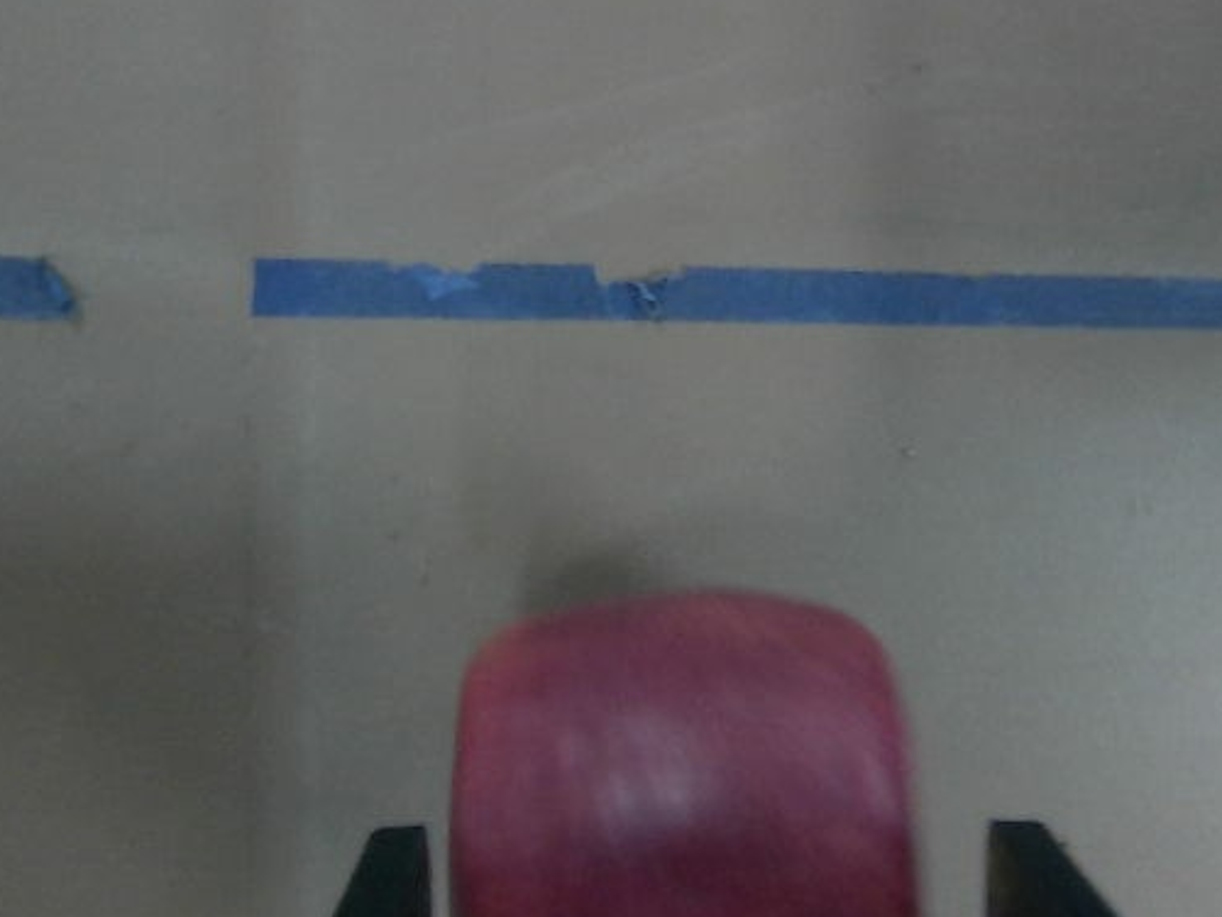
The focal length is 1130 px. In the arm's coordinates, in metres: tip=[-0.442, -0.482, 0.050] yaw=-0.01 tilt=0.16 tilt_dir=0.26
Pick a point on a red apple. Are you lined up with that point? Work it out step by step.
Red apple: pixel (683, 825)
Spot straight below the gripper: (703, 868)
Gap right in the image ≈ -0.005 m
Gap up in the image ≈ 0.012 m
Image right, in the arm's axes = (cos(yaw), sin(yaw)) = (cos(-0.01), sin(-0.01)) = (1.000, -0.010)
Image up, in the arm's axes = (-sin(yaw), cos(yaw)) = (0.010, 1.000)
Move = gap right * image right + gap up * image up = -0.005 * (1.000, -0.010) + 0.012 * (0.010, 1.000) = (-0.005, 0.012) m
New position = tip + move = (-0.442, -0.482) + (-0.005, 0.012) = (-0.447, -0.470) m
Length of the move = sqrt((-0.005)^2 + 0.012^2) = 0.013 m
Lined up (within 0.02 m)? 0.013 < 0.02, so yes
